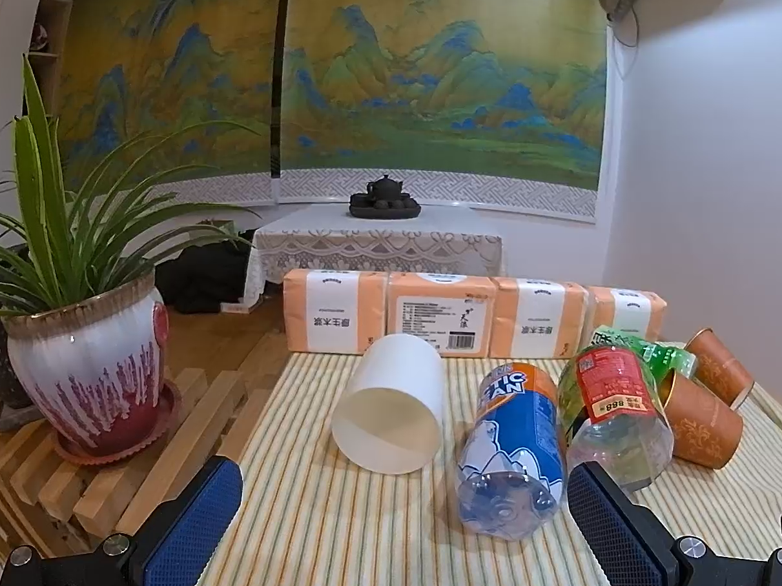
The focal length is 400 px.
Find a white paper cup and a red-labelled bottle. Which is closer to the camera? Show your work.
White paper cup: at (394, 410), depth ≈ 25.5 cm
Red-labelled bottle: at (614, 413), depth ≈ 22.8 cm
Comparison: 22.8 < 25.5
Closer to the camera: red-labelled bottle
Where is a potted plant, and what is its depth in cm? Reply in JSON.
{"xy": [88, 374], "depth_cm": 22.3}
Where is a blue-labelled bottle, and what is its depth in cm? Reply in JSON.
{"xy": [514, 452], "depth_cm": 20.6}
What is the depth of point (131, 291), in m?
0.248
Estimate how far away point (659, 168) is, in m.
1.251
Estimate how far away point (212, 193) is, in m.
1.649
